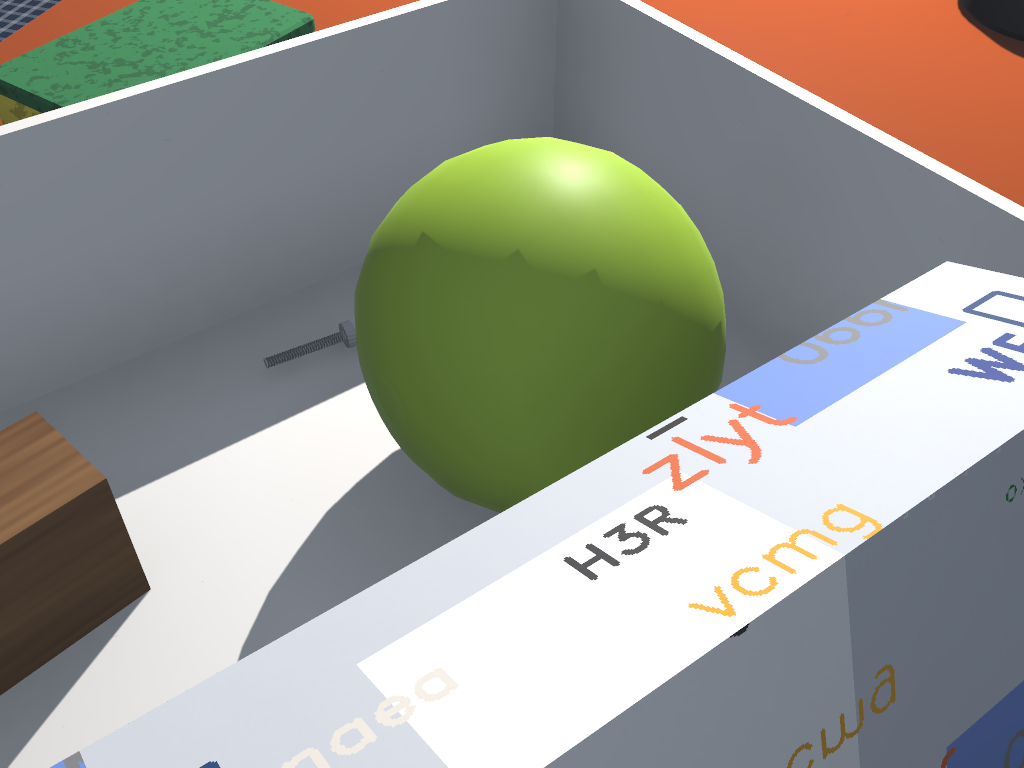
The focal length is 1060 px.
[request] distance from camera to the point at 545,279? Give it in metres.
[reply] 0.191 m
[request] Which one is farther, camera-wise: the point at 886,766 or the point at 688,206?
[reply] the point at 688,206
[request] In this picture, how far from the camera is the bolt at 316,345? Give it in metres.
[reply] 0.282 m
